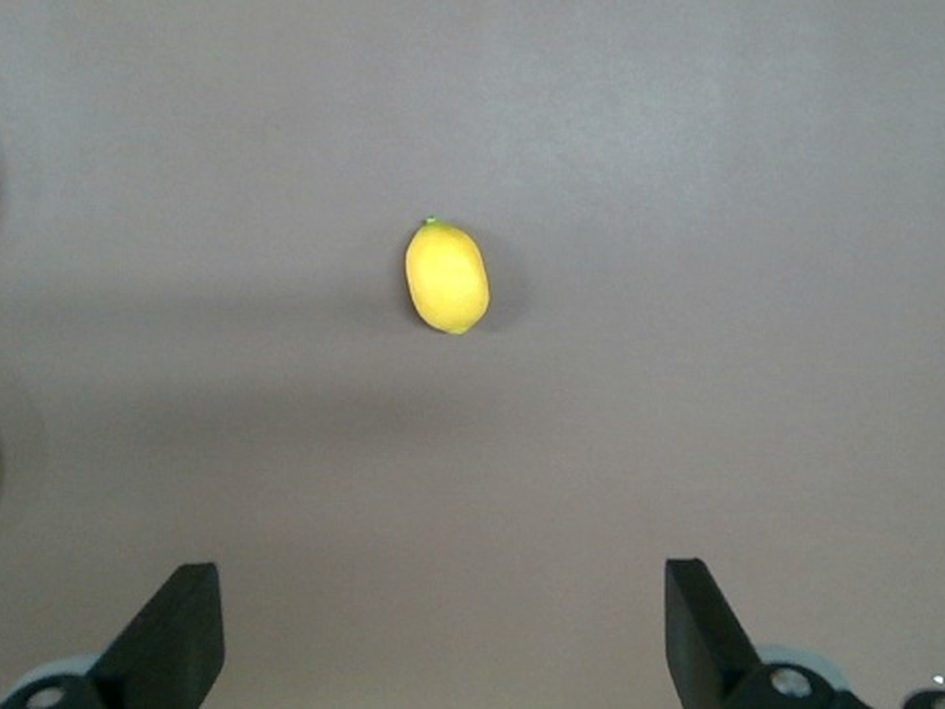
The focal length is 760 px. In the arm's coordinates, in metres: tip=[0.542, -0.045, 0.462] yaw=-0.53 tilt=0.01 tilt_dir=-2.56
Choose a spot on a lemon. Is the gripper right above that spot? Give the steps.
Lemon: pixel (448, 284)
Going straight down, the gripper lands at: (478, 305)
Gap right in the picture: about -0.023 m
Gap up in the picture: about 0.017 m
Picture right, in the arm's axes = (cos(yaw), sin(yaw)) = (cos(-0.53), sin(-0.53)) = (0.863, -0.506)
Picture up, in the arm's axes = (-sin(yaw), cos(yaw)) = (0.506, 0.863)
Move = gap right * picture right + gap up * picture up = -0.023 * (0.863, -0.506) + 0.017 * (0.506, 0.863) = (-0.011, 0.026) m
New position = tip + move = (0.542, -0.045) + (-0.011, 0.026) = (0.531, -0.019) m
Length of the move = sqrt((-0.011)^2 + 0.026^2) = 0.028 m
Lined up (within 0.02 m)? 0.028 >= 0.02, so no
